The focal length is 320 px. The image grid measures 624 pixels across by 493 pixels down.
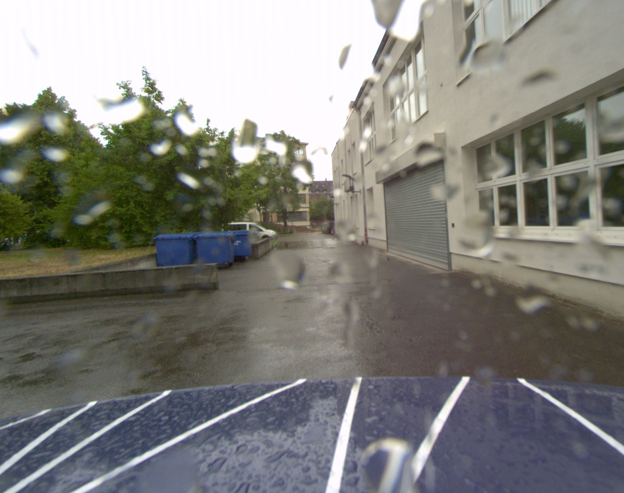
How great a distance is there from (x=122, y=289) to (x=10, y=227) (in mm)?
13026

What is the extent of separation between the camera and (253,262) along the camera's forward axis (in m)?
14.4

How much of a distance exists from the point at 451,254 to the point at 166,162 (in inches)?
497

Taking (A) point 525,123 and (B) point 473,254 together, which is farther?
(B) point 473,254

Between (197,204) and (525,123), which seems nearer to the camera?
(525,123)

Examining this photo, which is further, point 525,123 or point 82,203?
point 82,203

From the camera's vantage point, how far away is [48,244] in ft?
96.5

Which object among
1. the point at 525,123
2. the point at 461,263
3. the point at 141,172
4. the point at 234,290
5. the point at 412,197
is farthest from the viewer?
the point at 141,172

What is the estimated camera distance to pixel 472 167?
277 inches

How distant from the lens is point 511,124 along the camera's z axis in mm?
5132

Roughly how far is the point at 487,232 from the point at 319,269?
629 cm

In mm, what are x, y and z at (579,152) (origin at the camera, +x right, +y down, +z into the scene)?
(6848, -2369, 7039)

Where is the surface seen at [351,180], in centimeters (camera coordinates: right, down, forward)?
(290, -464, 2177)

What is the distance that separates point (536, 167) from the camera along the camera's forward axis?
313 inches

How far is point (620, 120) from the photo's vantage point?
4.34 metres

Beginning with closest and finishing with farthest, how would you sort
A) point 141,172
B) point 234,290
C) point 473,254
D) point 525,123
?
point 525,123, point 473,254, point 234,290, point 141,172

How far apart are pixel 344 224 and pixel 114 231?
17.2 meters

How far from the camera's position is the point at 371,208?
17943 millimetres

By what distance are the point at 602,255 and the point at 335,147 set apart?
2879 centimetres

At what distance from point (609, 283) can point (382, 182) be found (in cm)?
1036

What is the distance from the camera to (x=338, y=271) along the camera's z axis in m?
10.7

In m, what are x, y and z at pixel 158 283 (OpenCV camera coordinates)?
(-3.16, 0.75, 7.42)

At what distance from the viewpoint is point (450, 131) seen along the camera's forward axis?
24.3 ft
